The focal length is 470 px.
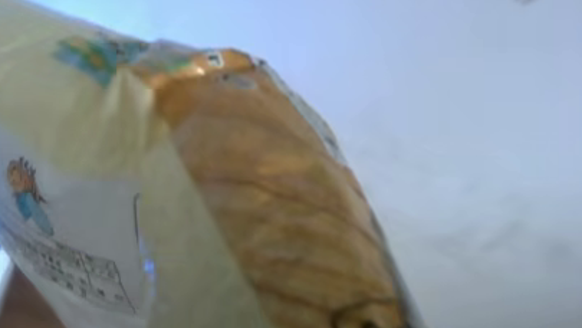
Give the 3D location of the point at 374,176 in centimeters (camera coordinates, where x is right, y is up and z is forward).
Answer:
(6.4, -1.0, 37.5)

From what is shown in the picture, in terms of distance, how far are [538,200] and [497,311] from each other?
16.7cm

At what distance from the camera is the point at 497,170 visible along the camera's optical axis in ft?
1.180

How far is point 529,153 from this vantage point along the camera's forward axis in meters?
0.345

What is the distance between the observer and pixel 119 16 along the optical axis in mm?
293

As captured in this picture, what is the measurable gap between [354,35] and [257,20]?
60 millimetres

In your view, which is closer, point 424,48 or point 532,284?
point 424,48

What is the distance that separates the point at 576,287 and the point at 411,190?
0.200 metres

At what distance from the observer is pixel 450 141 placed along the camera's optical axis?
0.344 m

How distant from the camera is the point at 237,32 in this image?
0.971ft

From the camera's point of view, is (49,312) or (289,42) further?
(49,312)

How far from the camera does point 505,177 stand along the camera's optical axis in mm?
364

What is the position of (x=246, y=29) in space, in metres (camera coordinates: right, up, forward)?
(-0.029, 0.085, 0.294)

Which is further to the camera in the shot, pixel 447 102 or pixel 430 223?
pixel 430 223

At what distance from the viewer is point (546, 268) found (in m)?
0.435

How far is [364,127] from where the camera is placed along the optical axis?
1.121 ft

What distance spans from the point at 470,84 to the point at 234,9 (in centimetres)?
15.8

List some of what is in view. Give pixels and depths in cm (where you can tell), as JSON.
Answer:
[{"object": "bag", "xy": [227, 236]}, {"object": "white wall", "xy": [470, 78], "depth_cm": 30.6}]
